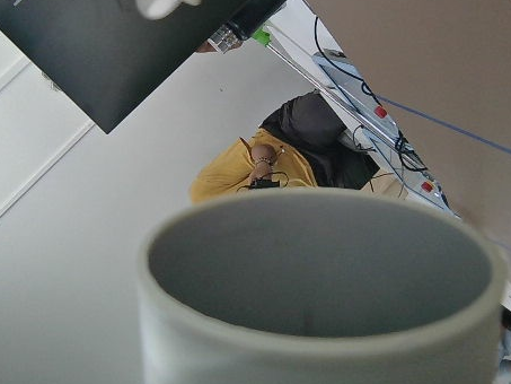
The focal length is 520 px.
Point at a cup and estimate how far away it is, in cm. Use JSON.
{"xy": [302, 288], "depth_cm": 15.7}
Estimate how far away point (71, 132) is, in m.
2.60
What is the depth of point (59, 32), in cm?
74.4
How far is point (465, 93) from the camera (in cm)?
61.5
